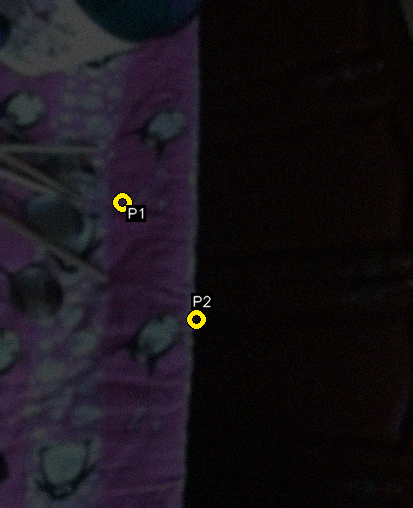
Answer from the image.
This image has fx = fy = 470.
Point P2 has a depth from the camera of 1.110 m.
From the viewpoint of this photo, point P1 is 0.405 m away.
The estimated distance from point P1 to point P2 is 0.735 m.
